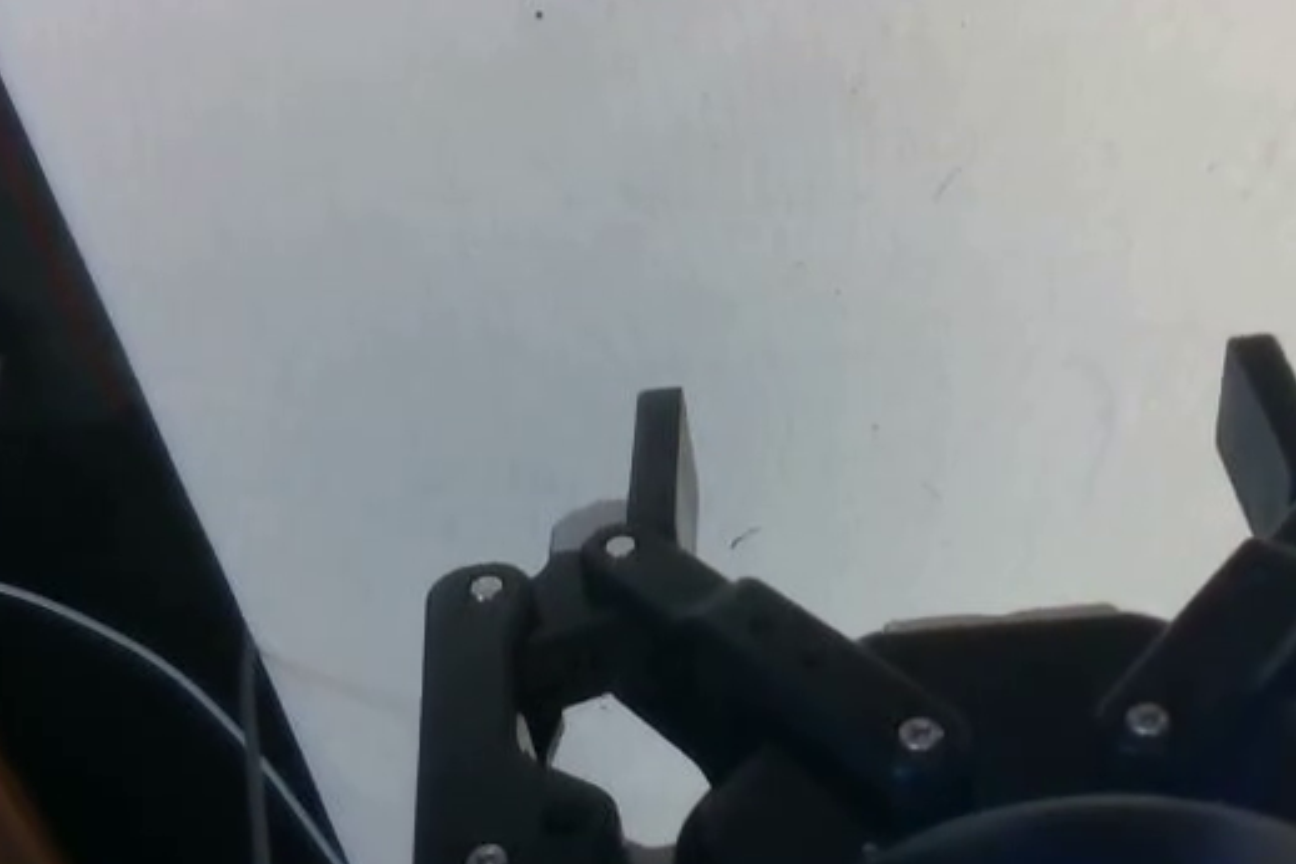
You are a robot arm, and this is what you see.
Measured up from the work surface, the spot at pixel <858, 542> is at 0.0cm.
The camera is 44.2cm above the work surface.
